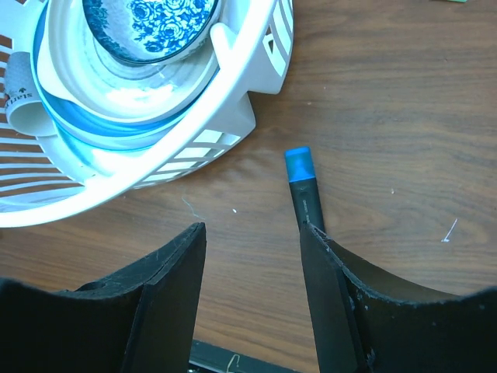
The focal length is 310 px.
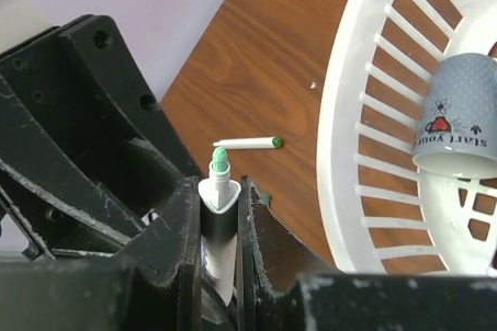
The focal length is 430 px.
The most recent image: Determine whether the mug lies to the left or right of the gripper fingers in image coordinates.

Right

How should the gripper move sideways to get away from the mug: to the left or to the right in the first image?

Right

